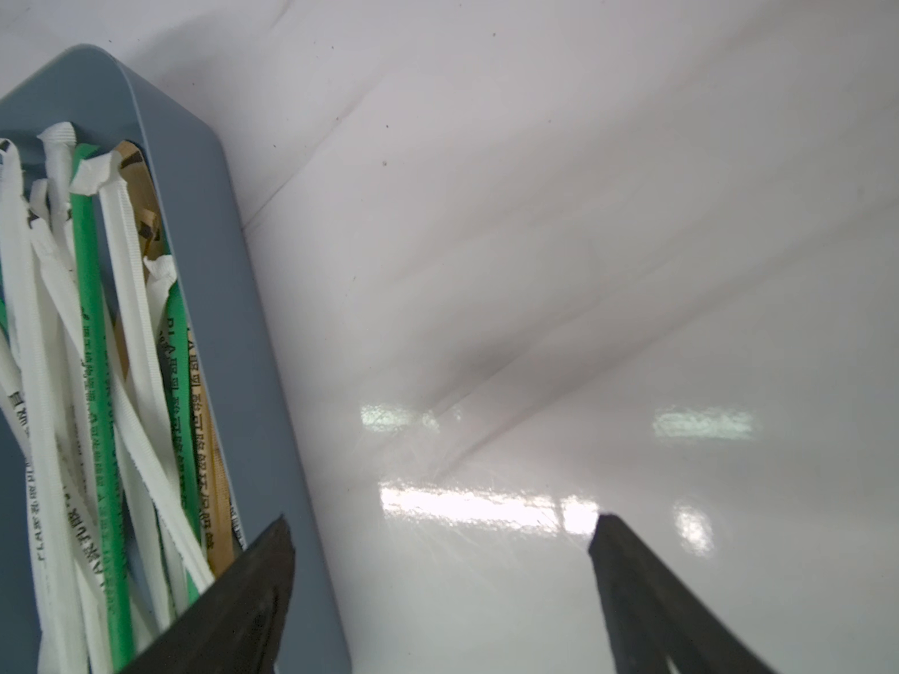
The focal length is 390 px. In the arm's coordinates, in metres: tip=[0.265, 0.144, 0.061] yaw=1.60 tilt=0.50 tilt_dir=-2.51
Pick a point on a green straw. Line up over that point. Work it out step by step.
Green straw: at (118, 614)
Spot straight below the gripper: (485, 475)
Offset right in the image ~ -0.135 m
Offset up in the image ~ -0.053 m
Image right, in the arm's axes = (cos(yaw), sin(yaw)) = (cos(1.60), sin(1.60)) = (-0.029, 1.000)
Image up, in the arm's axes = (-sin(yaw), cos(yaw)) = (-1.000, -0.029)
Move = offset right * image right + offset up * image up = -0.135 * (-0.029, 1.000) + (-0.053) * (-1.000, -0.029) = (0.057, -0.133) m
Target = tip + move = (0.265, 0.144) + (0.057, -0.133) = (0.322, 0.011) m
Distance to move = sqrt(0.057**2 + (-0.133)**2) = 0.145 m
Lined up already (within 0.02 m)? 0.145 >= 0.02, so no
